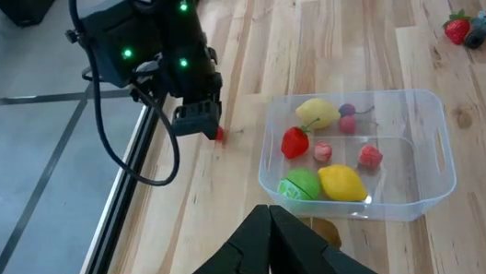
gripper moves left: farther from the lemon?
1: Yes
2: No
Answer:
1
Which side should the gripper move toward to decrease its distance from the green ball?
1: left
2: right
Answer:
2
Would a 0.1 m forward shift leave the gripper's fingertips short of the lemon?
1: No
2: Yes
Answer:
2
